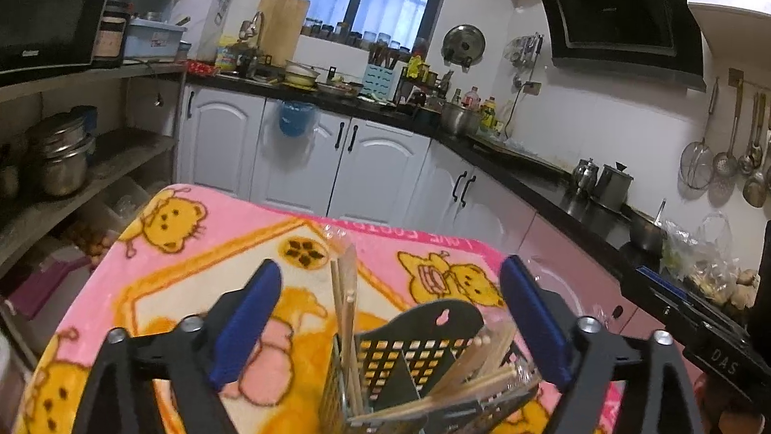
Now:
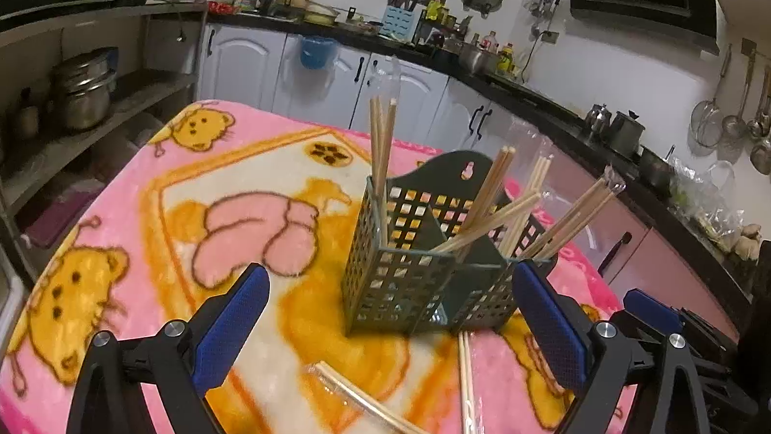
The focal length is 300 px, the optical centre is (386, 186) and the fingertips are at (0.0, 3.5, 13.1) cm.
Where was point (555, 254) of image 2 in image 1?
[534, 384]
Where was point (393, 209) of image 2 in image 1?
[365, 357]
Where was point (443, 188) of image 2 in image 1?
[417, 335]
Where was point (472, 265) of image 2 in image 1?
[446, 415]
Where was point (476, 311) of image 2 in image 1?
out of view
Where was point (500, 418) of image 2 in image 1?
out of view
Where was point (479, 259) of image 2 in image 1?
[453, 409]
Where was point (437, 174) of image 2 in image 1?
[410, 325]
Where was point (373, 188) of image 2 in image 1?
[339, 354]
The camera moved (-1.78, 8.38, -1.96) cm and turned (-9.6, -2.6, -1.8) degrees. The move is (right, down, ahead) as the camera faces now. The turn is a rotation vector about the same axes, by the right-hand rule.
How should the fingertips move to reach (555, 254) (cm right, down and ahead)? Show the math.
In image 1: (534, 384)
Lens distortion: too large to triangulate
Depth by eye ≈ 23.9 cm
Right of the camera ≈ 15.5 cm
Down from the camera ≈ 6.3 cm
From the fingertips = (right, down, depth) - fingertips = (15.5, 6.3, 23.9) - (0.0, 3.5, 13.1) = (15.5, 2.8, 10.8) cm
Would closing now pinch that exact spot? no
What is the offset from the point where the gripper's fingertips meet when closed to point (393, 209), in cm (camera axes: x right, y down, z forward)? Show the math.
In image 1: (365, 357)
Lens distortion: too large to triangulate
Depth by eye ≈ 26.4 cm
Right of the camera = (x - centre x) × depth / focal length = (393 - 386) × 26.4 / 300 = 0.6 cm
Down from the camera = (y - centre y) × depth / focal length = (209 - 186) × 26.4 / 300 = 2.0 cm
From the fingertips = (right, down, depth) - fingertips = (0.6, 2.0, 26.4) - (0.0, 3.5, 13.1) = (0.6, -1.5, 13.3) cm
Would closing now pinch that exact spot? no
